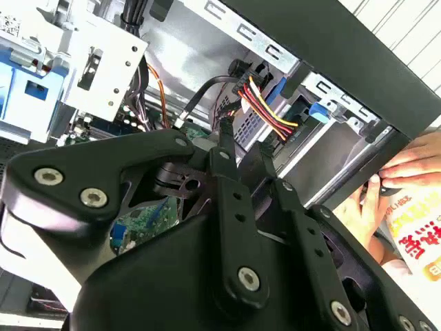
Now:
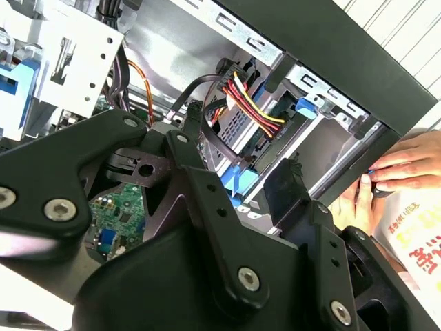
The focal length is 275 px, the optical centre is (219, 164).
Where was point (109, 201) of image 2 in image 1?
hidden
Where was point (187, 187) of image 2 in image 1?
on the gripper
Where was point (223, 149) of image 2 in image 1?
moved
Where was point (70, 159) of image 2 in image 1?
on the gripper
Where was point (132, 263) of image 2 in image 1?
on the gripper
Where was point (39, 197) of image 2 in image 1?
on the gripper
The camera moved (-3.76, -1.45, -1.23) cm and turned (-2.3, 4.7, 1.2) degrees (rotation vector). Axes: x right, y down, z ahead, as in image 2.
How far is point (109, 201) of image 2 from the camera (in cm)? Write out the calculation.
Same point in image 1: hidden, so can't triangulate
Depth ~ 40.9 cm
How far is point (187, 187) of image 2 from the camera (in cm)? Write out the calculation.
Same point in image 1: it moves with the camera, so can't triangulate
Depth ~ 8.6 cm
